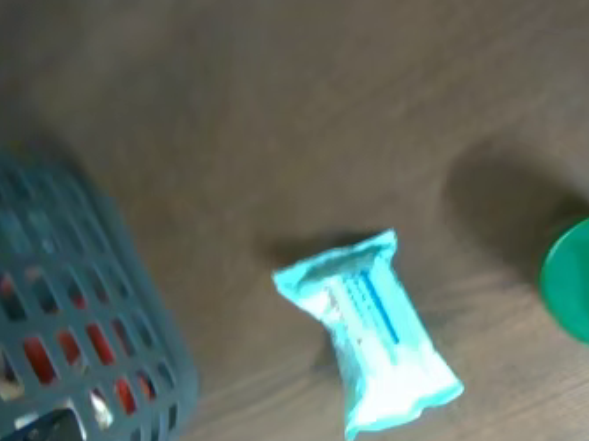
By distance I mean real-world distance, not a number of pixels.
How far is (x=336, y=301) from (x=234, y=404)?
0.14 metres

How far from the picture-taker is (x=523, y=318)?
34.6 centimetres

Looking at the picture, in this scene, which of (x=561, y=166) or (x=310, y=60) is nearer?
(x=561, y=166)

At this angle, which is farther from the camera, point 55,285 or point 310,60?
point 310,60

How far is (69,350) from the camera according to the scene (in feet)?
1.07

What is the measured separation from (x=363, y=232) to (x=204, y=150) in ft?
0.43

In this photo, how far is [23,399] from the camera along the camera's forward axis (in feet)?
0.90

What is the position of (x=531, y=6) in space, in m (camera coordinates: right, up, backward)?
(0.149, 0.135, -0.340)

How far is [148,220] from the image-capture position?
0.44 meters

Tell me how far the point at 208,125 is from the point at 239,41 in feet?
0.21

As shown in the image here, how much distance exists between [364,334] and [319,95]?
164 millimetres

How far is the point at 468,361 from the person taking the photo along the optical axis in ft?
1.18

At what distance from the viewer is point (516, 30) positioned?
344 millimetres

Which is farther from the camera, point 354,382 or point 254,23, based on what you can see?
point 254,23

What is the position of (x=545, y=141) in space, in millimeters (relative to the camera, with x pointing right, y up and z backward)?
(158, 50, -339)

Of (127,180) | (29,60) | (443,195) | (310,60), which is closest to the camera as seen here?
(443,195)

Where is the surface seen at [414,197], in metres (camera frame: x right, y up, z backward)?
(0.080, 0.015, -0.370)

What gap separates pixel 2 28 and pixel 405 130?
330mm

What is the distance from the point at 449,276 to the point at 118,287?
0.22m

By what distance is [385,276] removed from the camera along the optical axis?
1.144 feet

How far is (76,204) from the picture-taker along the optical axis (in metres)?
0.41

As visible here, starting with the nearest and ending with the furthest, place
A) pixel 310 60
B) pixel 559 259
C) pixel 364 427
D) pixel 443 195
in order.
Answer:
pixel 559 259
pixel 364 427
pixel 443 195
pixel 310 60

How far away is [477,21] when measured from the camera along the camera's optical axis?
0.35m
